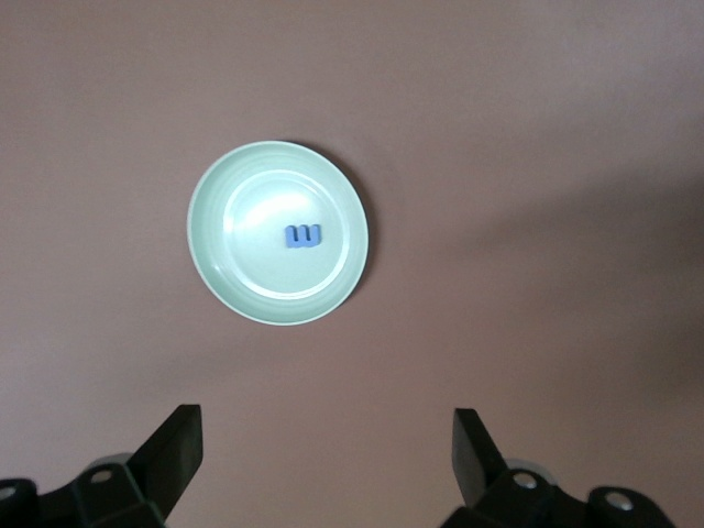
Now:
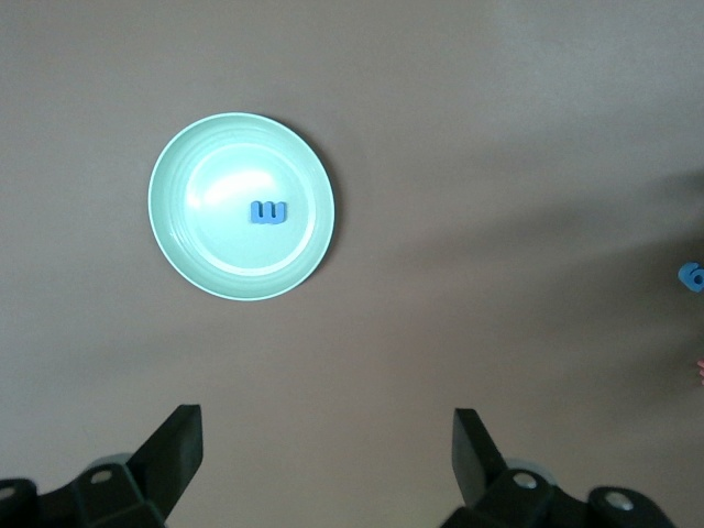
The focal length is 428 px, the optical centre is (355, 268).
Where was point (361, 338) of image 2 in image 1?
[407, 356]
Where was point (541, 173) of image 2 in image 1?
[590, 168]
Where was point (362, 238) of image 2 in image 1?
[399, 254]
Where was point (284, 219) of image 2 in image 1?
[319, 241]
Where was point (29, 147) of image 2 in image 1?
[82, 194]
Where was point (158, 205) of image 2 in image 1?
[198, 237]
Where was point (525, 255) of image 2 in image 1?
[578, 259]
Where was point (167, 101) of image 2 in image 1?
[199, 137]
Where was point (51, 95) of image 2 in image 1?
[97, 143]
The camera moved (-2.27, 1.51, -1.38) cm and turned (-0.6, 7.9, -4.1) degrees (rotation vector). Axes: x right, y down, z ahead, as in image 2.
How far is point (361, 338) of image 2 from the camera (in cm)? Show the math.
Same point in image 1: (407, 356)
Lens distortion: small
With the camera's turn undone = (407, 356) rotated by (0.6, -7.9, 4.1) degrees = (342, 352)
Shift in x = 342 - 361 = -19 px
Pixels from centre = 342 - 355 = -13 px
Depth = (focal length * move right - pixels from centre * move ahead) / shift = (428 * (-2.27) - (-13) * (-1.38)) / (-19) = (-971.56 - 17.94) / (-19) = -989.5 / (-19) = 52.1 cm
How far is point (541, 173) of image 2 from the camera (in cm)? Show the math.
Same point in image 1: (590, 168)
Lens distortion: small
With the camera's turn undone = (590, 168) rotated by (0.6, -7.9, 4.1) degrees = (525, 184)
Shift in x = 525 - 541 = -16 px
Pixels from centre = 525 - 355 = 170 px
Depth = (focal length * move right - pixels from centre * move ahead) / shift = (428 * (-2.27) - 170 * (-1.38)) / (-16) = (-971.56 - (-234.6)) / (-16) = -736.96 / (-16) = 46.1 cm
